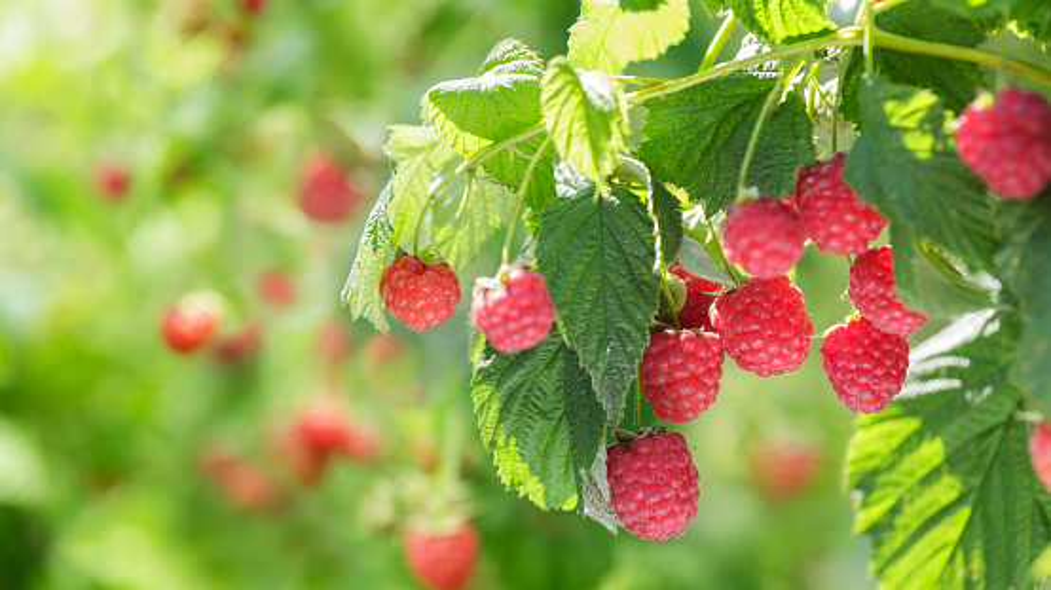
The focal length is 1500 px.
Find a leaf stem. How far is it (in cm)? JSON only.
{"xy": [761, 120], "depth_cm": 29.1}
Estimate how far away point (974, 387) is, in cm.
35.7
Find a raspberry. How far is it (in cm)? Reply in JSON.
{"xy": [653, 486], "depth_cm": 31.8}
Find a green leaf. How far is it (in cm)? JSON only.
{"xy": [602, 283], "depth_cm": 30.1}
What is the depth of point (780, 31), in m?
0.309
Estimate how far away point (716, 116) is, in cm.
31.5
